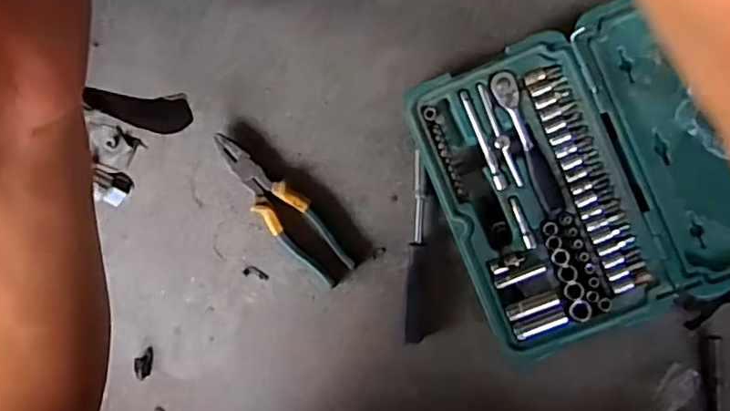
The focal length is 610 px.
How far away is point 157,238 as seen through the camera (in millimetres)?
665

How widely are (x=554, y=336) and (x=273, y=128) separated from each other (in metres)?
0.351

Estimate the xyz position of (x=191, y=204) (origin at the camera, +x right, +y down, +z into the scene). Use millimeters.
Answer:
(-186, -1, 658)

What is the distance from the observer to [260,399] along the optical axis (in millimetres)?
660

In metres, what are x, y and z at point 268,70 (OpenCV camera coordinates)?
(-0.103, -0.144, 0.651)

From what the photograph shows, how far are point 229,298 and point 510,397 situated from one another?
0.311 m

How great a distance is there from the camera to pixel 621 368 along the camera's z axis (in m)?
0.604

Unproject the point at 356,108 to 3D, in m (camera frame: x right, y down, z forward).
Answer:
(-0.009, -0.101, 0.640)

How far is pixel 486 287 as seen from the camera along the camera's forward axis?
58.9 cm

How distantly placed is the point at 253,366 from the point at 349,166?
239 millimetres

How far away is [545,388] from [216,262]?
36.6 centimetres

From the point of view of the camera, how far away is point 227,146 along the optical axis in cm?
63.7

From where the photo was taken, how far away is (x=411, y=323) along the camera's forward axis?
621 mm

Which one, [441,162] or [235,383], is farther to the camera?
[235,383]

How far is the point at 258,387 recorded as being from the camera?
25.97 inches

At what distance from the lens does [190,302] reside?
663 mm

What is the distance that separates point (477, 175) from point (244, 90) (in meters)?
0.261

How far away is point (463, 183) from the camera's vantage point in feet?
2.022

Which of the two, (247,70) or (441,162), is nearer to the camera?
(441,162)

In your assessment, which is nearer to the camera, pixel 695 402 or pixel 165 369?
pixel 695 402

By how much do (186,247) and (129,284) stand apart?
77 mm
